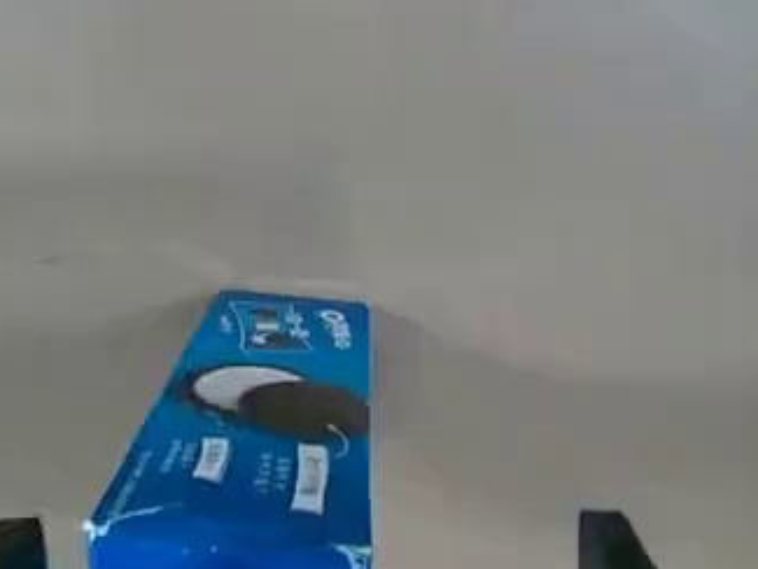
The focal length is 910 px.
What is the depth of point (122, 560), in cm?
18.7
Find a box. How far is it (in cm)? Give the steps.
Pixel: (232, 539)
Edge pixels: (94, 513), (369, 526)
Span in the image = √((369 - 94)² + (526 - 513)²) = 275 px
True span ≈ 5.9 cm
Distance from the camera = focal length · true span / span in the image = 910 · 5.9 / 275 = 19.5 cm
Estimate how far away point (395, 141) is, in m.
0.349
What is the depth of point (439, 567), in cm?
37.7
